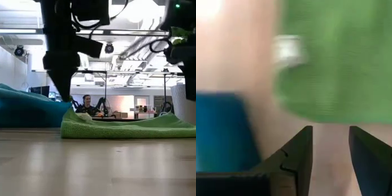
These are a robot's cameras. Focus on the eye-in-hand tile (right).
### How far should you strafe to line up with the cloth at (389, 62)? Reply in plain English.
I need to move sideways to line up with the cloth at (389, 62), and the move is 4.7 cm right.

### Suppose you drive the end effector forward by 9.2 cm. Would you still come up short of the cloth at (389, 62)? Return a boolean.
False

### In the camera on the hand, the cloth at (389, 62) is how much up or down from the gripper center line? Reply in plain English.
In the wrist view, the vertical jog that puts the tool tip in line with the cloth at (389, 62) is 3.7 cm up.

